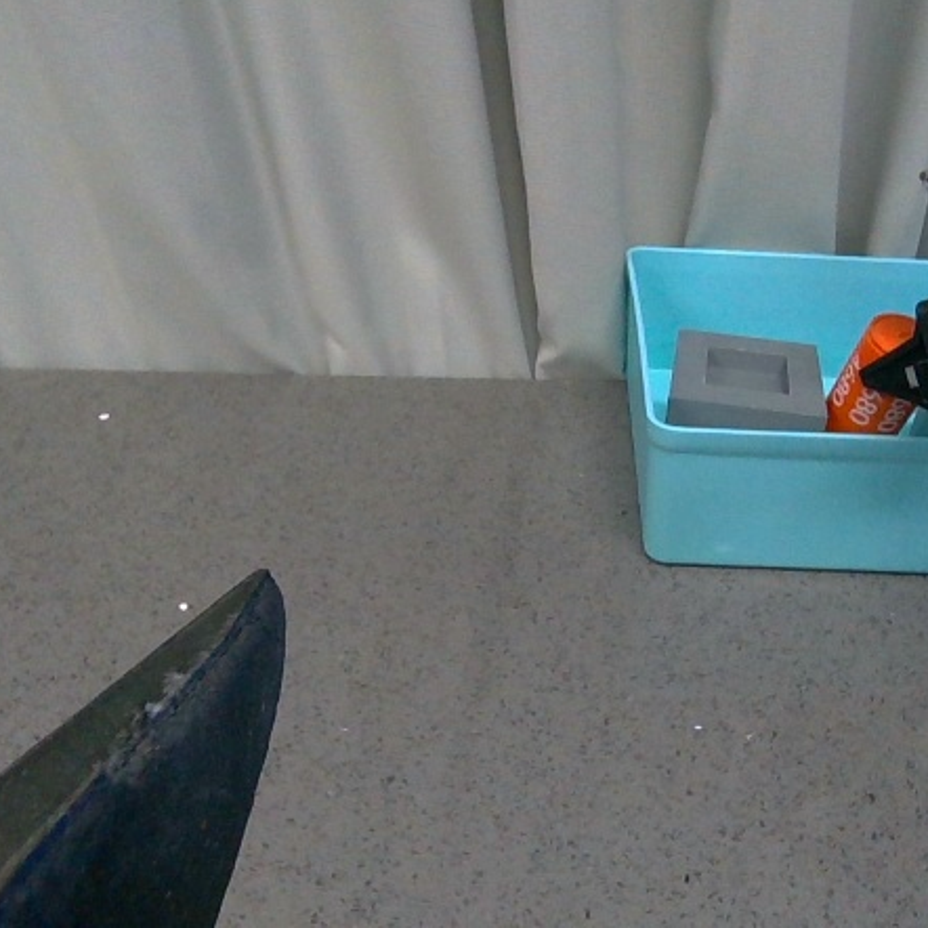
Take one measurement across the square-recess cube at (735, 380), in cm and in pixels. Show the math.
True span ≈ 9.0 cm
Endpoints: (673, 377), (822, 385)
Span in the image = √((822 − 673)² + (385 − 377)²) = 149 px
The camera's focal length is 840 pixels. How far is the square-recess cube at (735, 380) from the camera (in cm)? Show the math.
Distance = focal length × true span / span in the image = 840 × 9.0 / 149 = 50.7 cm
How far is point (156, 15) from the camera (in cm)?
51.4
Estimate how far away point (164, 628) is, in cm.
44.1
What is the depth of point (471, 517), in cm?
52.4
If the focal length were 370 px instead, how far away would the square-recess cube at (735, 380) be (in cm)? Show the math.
Distance = focal length × true span / span in the image = 370 × 9.0 / 149 = 22.3 cm
